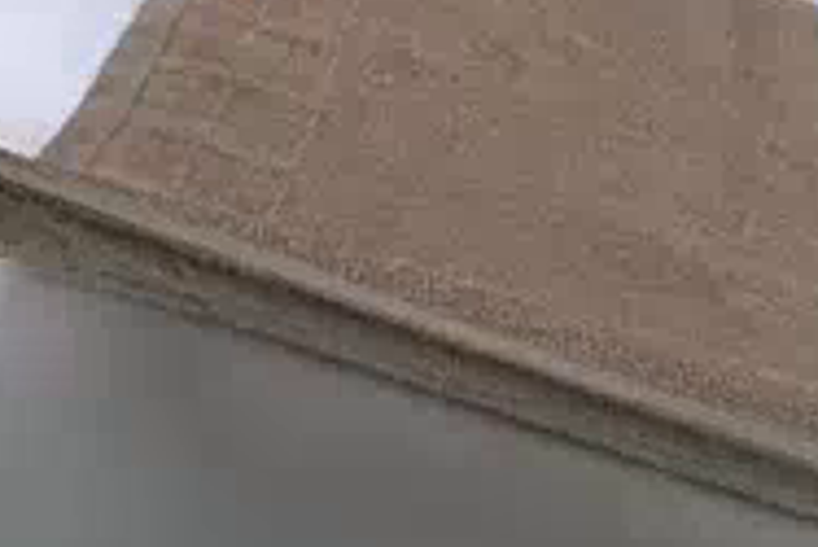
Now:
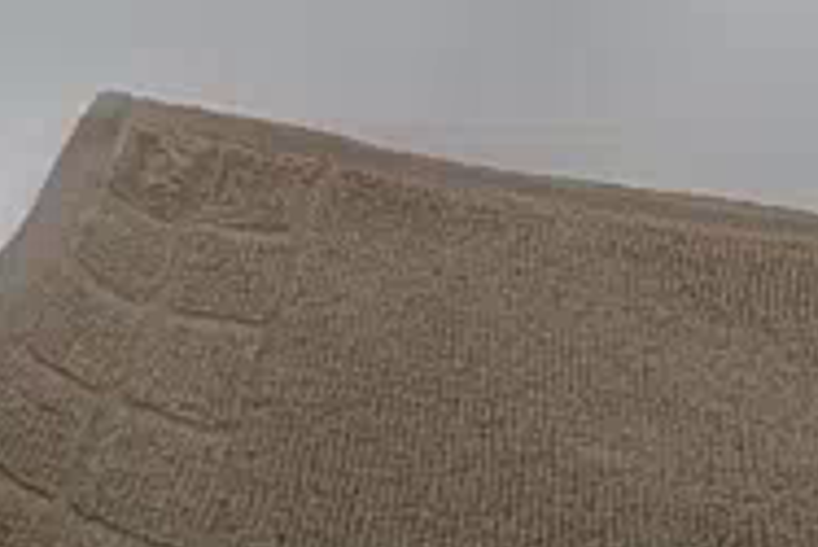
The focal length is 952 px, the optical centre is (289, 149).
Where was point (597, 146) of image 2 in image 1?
out of view
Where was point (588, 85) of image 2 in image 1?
out of view
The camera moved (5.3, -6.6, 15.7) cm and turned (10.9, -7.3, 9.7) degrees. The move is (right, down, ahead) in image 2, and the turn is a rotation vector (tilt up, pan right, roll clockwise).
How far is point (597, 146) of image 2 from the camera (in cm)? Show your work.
Same point in image 1: out of view, so can't triangulate
Depth ≈ 28.1 cm
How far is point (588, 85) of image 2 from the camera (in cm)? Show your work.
Same point in image 1: out of view, so can't triangulate
Depth ≈ 30.5 cm
